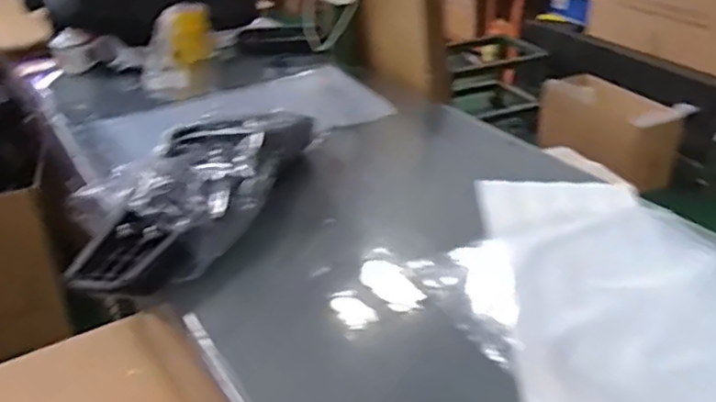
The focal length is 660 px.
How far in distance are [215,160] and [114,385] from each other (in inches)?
18.15

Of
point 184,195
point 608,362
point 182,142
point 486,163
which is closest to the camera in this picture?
point 608,362

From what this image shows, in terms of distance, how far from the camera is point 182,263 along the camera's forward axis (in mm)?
959

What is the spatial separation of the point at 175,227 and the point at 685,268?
74.1 cm

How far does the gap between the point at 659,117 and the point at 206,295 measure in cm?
215.5

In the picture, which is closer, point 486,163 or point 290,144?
point 290,144

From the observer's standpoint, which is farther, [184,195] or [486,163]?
[486,163]

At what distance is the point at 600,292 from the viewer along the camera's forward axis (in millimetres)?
928

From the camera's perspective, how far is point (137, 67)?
178.5 cm

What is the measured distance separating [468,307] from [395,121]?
2.305ft

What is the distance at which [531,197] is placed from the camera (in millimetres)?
1131

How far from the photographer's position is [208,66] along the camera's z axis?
5.609 feet

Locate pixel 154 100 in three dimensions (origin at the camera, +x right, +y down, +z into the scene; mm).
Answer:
(-501, -247, 1625)

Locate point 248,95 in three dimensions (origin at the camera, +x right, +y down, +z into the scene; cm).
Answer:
(-27.1, -26.0, 163.2)

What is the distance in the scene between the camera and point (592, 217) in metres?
1.079

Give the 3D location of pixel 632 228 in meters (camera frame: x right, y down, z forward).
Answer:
(0.437, 0.043, 1.049)

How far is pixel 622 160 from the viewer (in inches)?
105.03

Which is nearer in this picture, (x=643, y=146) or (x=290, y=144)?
(x=290, y=144)

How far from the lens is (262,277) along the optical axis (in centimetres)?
105.3

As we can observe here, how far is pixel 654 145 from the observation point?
258.8cm

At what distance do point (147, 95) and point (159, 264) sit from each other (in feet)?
2.667

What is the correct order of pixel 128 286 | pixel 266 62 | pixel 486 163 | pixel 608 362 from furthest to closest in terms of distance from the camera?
1. pixel 266 62
2. pixel 486 163
3. pixel 128 286
4. pixel 608 362

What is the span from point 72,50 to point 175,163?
901 millimetres
